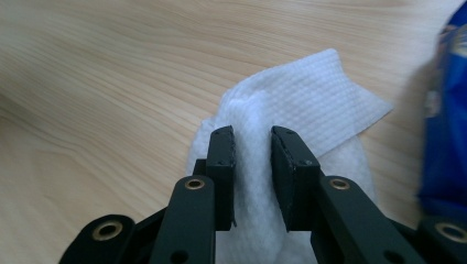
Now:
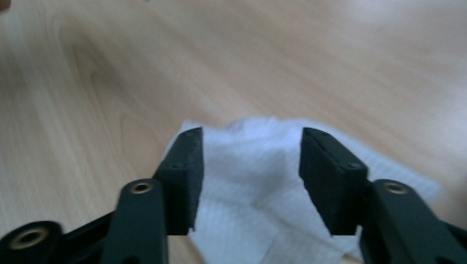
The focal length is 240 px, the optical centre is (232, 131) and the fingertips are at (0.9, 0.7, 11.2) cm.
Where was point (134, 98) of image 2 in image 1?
[45, 129]
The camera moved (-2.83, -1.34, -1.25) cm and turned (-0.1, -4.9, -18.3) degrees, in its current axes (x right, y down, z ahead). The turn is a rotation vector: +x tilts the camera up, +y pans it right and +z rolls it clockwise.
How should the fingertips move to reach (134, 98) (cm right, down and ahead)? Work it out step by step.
In image 1: (45, 129)
Lens distortion: small
With the camera's turn undone = (45, 129) rotated by (0.1, 4.9, 18.3) degrees = (85, 77)
Shift in x = 85 - 134 = -49 px
Pixels from centre = 85 - 232 = -147 px
Depth = (focal length * move right - pixels from centre * move ahead) / shift = (240 * (-2.83) - (-147) * (-1.25)) / (-49) = (-679.2 - 183.75) / (-49) = -862.95 / (-49) = 17.6 cm
Right of the camera = (x - centre x) * depth / focal length = (134 - 232) * 17.6 / 240 = -7.2 cm
Down from the camera = (y - centre y) * depth / focal length = (98 - 131) * 17.6 / 240 = -2.4 cm
Offset = (right, down, depth) - fingertips = (-7.2, -2.4, 17.6) - (0.9, 0.7, 11.2) = (-8.1, -3.1, 6.4) cm
Between the fingers? no
